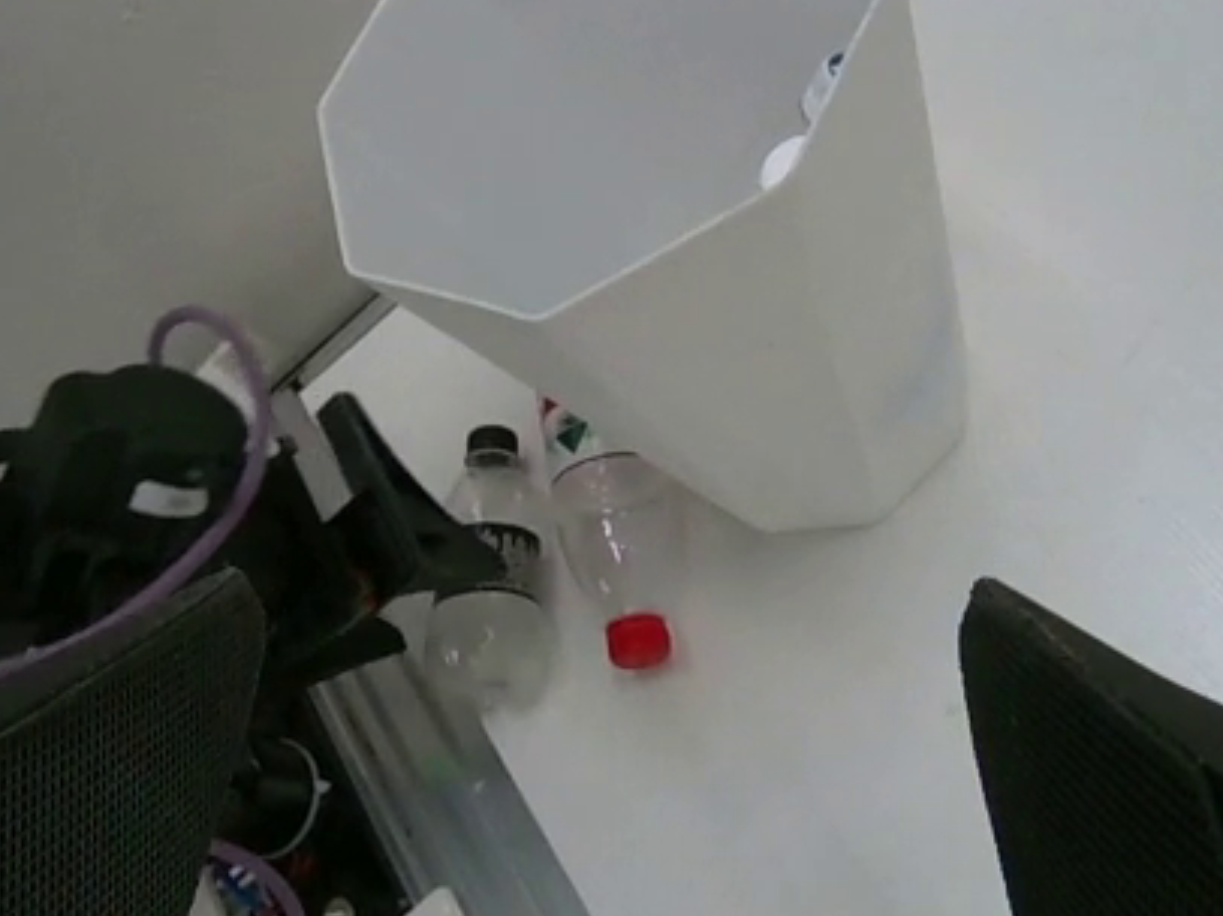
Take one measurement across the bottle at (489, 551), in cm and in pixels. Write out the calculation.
Actual size ~ 15.9 cm
Opposite edges: (489, 426), (489, 706)
Size in the image = 706 - 426 = 280 px
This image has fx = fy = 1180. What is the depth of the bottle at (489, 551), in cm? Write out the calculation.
Depth = focal length * actual size / size in the image = 1180 * 15.9 / 280 = 67.0 cm
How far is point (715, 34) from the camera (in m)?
0.498
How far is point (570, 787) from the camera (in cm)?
61.3
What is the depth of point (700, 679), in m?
0.607
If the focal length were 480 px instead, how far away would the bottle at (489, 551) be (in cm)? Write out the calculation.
Depth = focal length * actual size / size in the image = 480 * 15.9 / 280 = 27.3 cm
